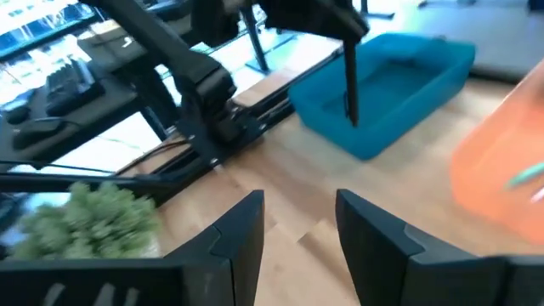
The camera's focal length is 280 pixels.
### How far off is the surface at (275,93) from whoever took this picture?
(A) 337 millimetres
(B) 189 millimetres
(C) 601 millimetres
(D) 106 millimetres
C

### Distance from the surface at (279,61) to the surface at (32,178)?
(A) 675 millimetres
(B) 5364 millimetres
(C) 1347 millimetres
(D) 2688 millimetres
D

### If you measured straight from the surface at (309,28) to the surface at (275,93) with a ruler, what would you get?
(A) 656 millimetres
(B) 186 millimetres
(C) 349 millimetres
C

